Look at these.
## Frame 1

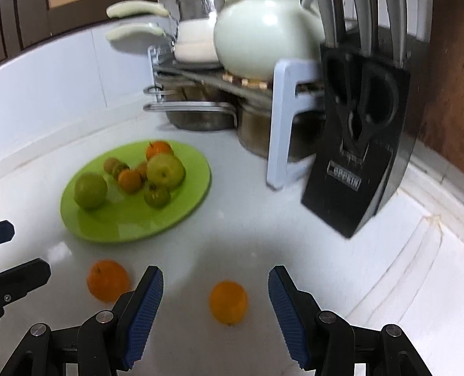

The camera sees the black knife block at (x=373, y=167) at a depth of 20 centimetres.
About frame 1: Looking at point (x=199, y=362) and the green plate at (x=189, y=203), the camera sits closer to point (x=199, y=362).
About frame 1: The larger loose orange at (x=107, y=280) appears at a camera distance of 18 centimetres.
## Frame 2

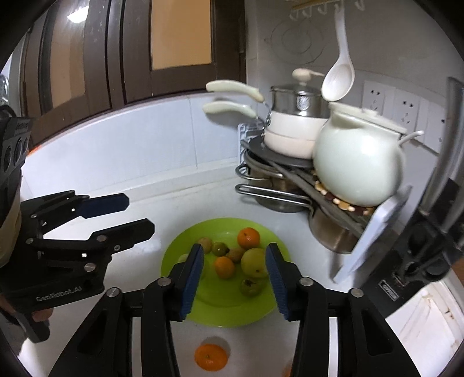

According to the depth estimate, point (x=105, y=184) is 40 centimetres from the camera.
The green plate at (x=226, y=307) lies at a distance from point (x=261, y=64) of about 55 centimetres.
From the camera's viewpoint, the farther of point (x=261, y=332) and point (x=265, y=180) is point (x=265, y=180).
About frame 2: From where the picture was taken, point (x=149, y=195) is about 46 centimetres away.
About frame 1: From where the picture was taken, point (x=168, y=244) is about 25 centimetres away.
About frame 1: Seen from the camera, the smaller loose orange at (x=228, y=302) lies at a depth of 17 centimetres.
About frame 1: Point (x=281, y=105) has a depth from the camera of 23 centimetres.
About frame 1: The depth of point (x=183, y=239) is 26 centimetres.
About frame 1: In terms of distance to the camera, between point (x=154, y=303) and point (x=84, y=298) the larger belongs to point (x=84, y=298).
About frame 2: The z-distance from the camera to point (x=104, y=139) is 34 centimetres.
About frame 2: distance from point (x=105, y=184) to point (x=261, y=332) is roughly 51 centimetres
